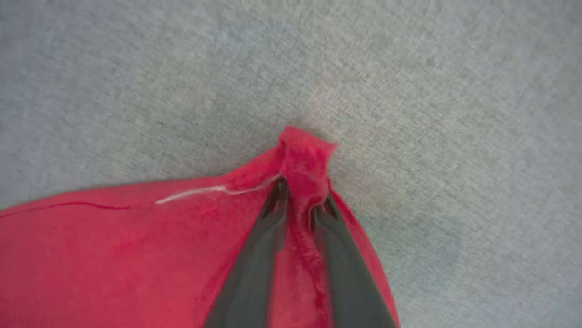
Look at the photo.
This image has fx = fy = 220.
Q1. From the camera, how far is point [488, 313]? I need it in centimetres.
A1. 10.9 cm or so.

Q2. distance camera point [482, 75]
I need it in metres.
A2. That's 0.083 m.

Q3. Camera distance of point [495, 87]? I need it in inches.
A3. About 3.3 in from the camera.

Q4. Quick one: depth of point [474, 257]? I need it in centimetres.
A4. Looks like 9.5 cm.

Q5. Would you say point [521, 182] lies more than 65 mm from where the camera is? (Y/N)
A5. Y

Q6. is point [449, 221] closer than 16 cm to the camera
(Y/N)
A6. Y

